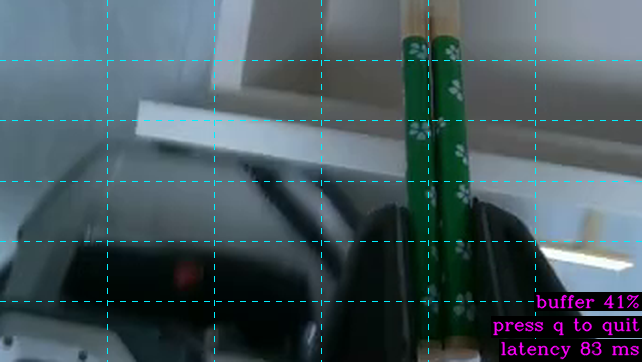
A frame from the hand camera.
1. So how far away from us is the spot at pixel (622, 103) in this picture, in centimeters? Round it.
43
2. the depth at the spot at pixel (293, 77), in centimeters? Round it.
44
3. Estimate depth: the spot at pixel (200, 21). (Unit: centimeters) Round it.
94
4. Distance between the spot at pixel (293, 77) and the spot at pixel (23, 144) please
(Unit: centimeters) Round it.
75
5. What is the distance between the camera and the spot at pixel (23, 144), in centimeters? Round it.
103
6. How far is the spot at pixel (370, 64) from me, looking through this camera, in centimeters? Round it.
47
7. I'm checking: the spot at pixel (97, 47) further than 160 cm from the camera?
no
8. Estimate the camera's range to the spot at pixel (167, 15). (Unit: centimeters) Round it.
95
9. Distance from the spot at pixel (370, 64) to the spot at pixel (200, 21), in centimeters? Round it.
53
